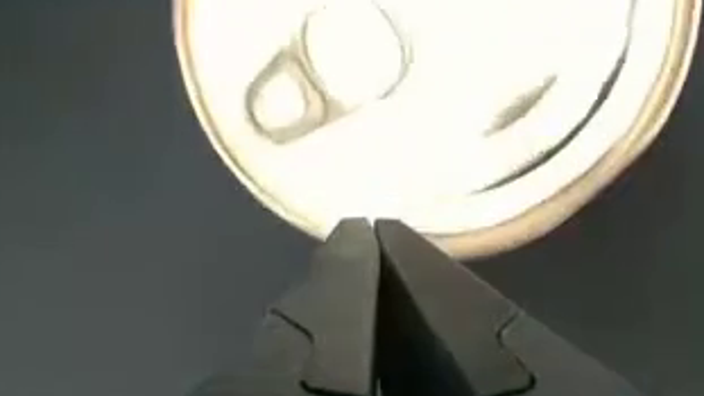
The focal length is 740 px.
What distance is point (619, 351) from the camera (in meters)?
0.166

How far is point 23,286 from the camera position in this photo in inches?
7.59

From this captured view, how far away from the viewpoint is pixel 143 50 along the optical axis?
0.603 feet

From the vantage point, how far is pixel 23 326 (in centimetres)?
19.3

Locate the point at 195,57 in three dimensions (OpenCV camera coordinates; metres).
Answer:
(-0.029, -0.026, 0.134)

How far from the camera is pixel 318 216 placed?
0.130 m

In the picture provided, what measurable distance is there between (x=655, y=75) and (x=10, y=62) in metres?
0.160

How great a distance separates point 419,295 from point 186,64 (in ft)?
0.246

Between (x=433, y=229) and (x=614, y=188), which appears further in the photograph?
(x=614, y=188)

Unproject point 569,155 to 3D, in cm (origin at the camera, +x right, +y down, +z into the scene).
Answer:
(3.5, -0.7, 12.3)

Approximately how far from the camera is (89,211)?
188 mm

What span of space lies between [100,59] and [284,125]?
7.9 centimetres

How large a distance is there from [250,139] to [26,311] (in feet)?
0.326

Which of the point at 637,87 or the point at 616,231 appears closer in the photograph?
the point at 637,87

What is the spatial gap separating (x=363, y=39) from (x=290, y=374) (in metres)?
0.080

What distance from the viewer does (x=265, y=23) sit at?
0.133 metres

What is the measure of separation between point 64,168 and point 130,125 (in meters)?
0.022

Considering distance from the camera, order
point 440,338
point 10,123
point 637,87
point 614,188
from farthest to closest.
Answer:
point 10,123 → point 614,188 → point 637,87 → point 440,338

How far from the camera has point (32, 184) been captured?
0.628 feet

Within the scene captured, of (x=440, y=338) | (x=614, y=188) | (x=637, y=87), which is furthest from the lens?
(x=614, y=188)

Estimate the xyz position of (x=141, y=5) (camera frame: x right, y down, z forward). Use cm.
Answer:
(-5.5, -5.0, 18.3)

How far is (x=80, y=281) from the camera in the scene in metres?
0.190

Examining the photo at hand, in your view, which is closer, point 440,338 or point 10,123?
point 440,338
